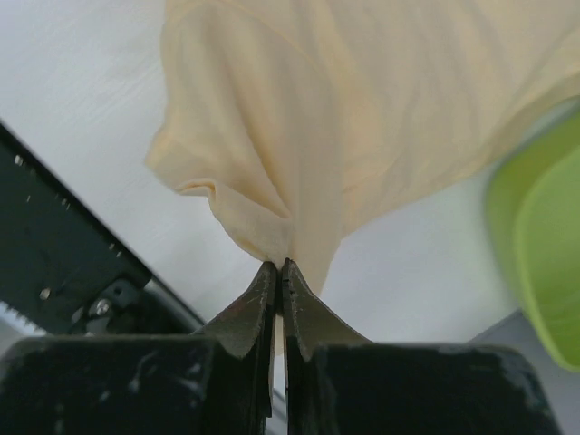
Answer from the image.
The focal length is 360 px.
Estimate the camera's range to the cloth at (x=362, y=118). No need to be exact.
31 centimetres.
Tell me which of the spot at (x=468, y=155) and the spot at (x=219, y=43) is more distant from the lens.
The spot at (x=468, y=155).
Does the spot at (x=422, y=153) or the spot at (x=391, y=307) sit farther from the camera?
The spot at (x=391, y=307).
